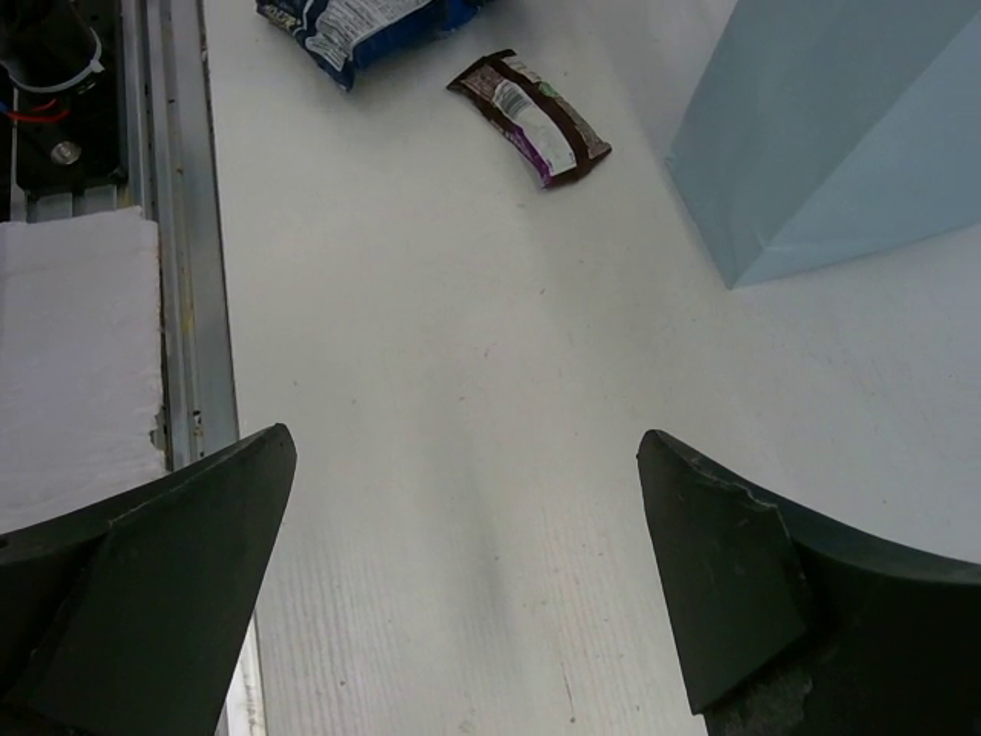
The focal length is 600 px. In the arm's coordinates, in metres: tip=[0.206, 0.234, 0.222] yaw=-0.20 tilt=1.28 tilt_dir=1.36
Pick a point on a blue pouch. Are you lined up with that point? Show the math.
Blue pouch: at (345, 34)
Spot straight below the gripper: (462, 543)
Gap right in the picture ≈ -0.090 m
Gap up in the picture ≈ 0.331 m
Picture right, in the arm's axes = (cos(yaw), sin(yaw)) = (cos(-0.20), sin(-0.20)) = (0.980, -0.199)
Picture up, in the arm's axes = (-sin(yaw), cos(yaw)) = (0.199, 0.980)
Move = gap right * picture right + gap up * picture up = -0.090 * (0.980, -0.199) + 0.331 * (0.199, 0.980) = (-0.022, 0.342) m
Target = tip + move = (0.206, 0.234) + (-0.022, 0.342) = (0.184, 0.576) m
Length of the move = sqrt((-0.022)^2 + 0.342^2) = 0.343 m
Lined up (within 0.02 m)? 0.343 >= 0.02, so no
